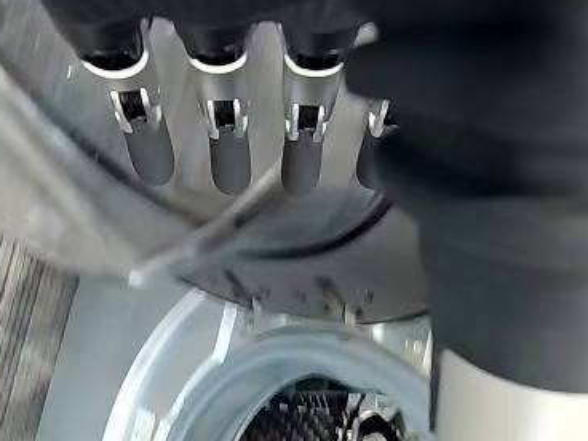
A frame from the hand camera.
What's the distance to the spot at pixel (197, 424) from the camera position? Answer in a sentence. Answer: The scene depth at the spot at pixel (197, 424) is 45.2 cm.
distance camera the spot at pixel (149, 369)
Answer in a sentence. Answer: The spot at pixel (149, 369) sits 48.6 cm from the camera.
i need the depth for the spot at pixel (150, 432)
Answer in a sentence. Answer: The estimated depth of the spot at pixel (150, 432) from the camera is 45.9 cm.
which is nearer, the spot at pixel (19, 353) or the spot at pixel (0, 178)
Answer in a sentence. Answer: Comparing how far the spot at pixel (19, 353) and the spot at pixel (0, 178) are from the camera, the nearer is the spot at pixel (0, 178).
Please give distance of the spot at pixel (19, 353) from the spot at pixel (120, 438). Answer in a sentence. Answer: The real-world distance between the spot at pixel (19, 353) and the spot at pixel (120, 438) is approximately 20.5 cm.
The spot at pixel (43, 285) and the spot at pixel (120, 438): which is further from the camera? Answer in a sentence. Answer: Of the spot at pixel (43, 285) and the spot at pixel (120, 438), the one farther from the camera is the spot at pixel (43, 285).
